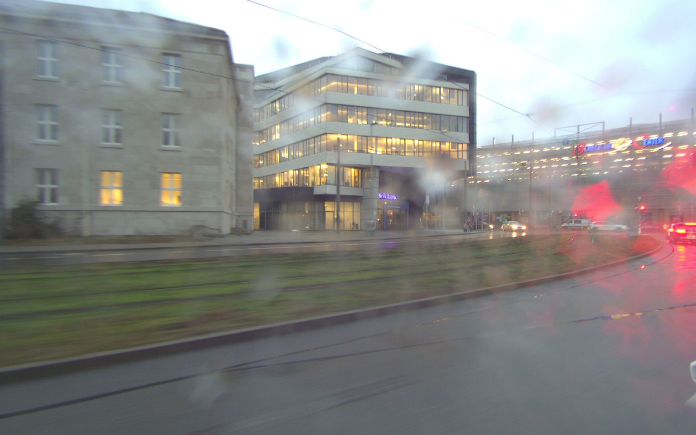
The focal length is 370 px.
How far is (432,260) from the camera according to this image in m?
11.8

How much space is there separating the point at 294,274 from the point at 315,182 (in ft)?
132

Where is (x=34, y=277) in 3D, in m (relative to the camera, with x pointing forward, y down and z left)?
(7.82, 1.23, 6.62)

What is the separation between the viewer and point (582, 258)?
12.4 m

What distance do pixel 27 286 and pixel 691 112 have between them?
18.9 meters

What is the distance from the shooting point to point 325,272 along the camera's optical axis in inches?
355

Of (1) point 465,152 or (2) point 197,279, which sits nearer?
(2) point 197,279

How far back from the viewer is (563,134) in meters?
21.2

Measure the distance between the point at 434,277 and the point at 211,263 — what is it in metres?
6.42

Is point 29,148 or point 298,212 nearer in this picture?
point 29,148

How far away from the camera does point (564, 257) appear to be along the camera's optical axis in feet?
42.1

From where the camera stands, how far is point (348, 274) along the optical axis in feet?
28.6

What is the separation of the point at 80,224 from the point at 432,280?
22.0 meters

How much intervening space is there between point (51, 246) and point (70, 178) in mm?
7864

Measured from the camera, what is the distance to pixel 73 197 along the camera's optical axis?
841 inches

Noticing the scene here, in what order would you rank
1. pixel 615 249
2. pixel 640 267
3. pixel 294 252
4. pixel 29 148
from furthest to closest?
pixel 29 148, pixel 615 249, pixel 294 252, pixel 640 267

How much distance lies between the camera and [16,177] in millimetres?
20751

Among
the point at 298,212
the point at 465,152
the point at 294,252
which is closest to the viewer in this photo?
the point at 294,252

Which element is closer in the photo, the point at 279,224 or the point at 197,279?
the point at 197,279

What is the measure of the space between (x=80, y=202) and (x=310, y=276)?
19643 mm

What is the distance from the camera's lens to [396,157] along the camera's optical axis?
4919 cm

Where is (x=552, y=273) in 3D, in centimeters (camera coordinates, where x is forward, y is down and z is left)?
(916, 136, -512)

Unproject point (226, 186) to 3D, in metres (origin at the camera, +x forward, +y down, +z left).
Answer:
(27.16, -2.23, 8.99)
